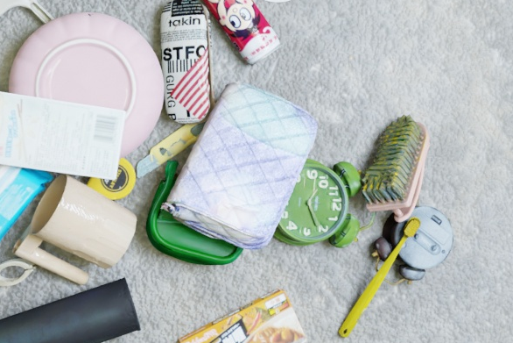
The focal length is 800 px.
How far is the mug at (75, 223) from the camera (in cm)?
98.7
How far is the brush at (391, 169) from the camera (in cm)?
105.5
